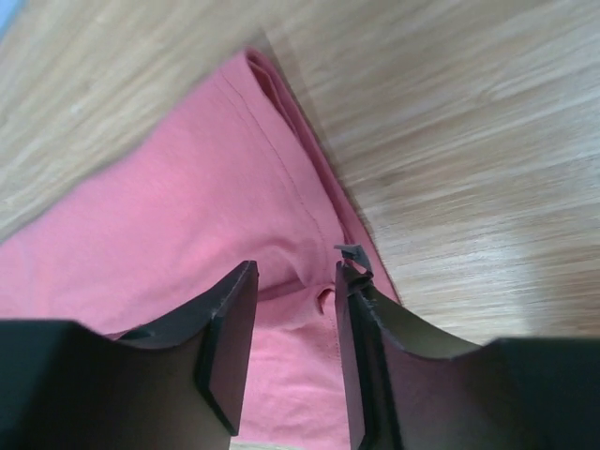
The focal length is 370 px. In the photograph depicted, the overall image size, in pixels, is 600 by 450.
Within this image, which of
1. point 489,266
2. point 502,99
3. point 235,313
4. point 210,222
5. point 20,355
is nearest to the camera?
point 20,355

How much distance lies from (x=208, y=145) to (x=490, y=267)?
13.9 cm

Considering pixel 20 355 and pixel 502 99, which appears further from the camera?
pixel 502 99

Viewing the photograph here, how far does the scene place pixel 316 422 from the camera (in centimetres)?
25.2

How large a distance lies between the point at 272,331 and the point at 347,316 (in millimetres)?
116

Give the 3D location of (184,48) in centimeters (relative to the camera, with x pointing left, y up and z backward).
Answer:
(5.4, 8.1, -16.8)

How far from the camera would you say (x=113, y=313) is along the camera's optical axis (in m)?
0.31

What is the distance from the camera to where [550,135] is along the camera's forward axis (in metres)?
0.12

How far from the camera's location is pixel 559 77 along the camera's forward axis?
0.377ft

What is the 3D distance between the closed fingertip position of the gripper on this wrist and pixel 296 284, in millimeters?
54

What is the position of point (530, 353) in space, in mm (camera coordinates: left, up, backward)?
(-21, -12, -33)

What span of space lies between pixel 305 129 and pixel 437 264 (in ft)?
0.27

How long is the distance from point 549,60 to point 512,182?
0.04 meters

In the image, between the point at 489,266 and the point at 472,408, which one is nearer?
the point at 472,408

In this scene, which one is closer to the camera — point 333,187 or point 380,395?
point 380,395

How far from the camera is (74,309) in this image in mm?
339

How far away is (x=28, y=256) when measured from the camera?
33.4 cm

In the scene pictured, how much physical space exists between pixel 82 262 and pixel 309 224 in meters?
0.21

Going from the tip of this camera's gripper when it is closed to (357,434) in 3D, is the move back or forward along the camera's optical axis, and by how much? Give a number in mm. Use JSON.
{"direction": "back", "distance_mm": 57}

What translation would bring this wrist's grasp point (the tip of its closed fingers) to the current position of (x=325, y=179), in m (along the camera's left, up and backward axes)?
(-0.014, 0.038, -0.015)

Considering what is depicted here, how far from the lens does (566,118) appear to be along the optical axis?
4.67 inches

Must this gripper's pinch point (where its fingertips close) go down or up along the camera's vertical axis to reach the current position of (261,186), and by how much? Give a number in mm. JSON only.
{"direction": "up", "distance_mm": 37}

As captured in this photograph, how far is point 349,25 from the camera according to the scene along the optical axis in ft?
0.44

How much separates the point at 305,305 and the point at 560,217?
0.12 m

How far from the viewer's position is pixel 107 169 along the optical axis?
0.738 ft

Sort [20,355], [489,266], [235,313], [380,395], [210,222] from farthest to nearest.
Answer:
[210,222]
[489,266]
[235,313]
[380,395]
[20,355]

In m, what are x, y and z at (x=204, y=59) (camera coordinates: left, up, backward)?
(0.044, 0.075, -0.166)
